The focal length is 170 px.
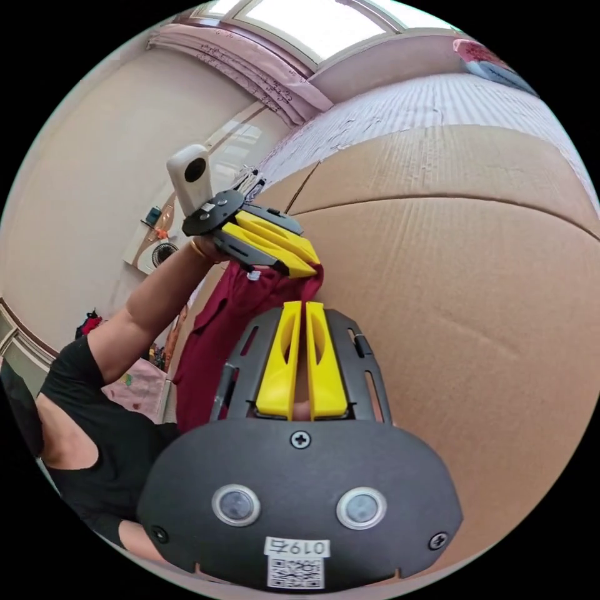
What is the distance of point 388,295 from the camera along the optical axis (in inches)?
8.66

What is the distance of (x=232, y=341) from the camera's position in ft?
1.450

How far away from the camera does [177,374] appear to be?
707 mm

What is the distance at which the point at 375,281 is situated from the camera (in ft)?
0.792

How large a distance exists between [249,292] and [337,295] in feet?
0.968

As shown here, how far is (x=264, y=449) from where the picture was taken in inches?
1.63

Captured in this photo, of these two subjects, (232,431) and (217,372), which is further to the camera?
(217,372)

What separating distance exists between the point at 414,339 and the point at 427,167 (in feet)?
1.142

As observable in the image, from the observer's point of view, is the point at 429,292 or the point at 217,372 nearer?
the point at 429,292

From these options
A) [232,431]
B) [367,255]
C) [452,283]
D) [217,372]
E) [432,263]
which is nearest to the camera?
[232,431]

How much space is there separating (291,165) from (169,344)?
201.5cm

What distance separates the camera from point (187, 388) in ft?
1.907

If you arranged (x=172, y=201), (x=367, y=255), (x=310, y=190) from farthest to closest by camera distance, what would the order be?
(x=172, y=201), (x=310, y=190), (x=367, y=255)

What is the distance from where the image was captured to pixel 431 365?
0.151 metres

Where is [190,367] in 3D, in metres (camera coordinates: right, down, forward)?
(-0.470, 0.267, 0.625)

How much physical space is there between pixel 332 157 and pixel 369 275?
2.019ft

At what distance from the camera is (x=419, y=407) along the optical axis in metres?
0.140

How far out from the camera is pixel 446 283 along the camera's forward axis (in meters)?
0.169

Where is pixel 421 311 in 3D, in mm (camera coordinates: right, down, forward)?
(144, 9, 181)

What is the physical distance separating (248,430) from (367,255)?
282 mm

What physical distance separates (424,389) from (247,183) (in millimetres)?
1617

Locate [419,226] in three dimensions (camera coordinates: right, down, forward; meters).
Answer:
(0.182, -0.120, 0.220)
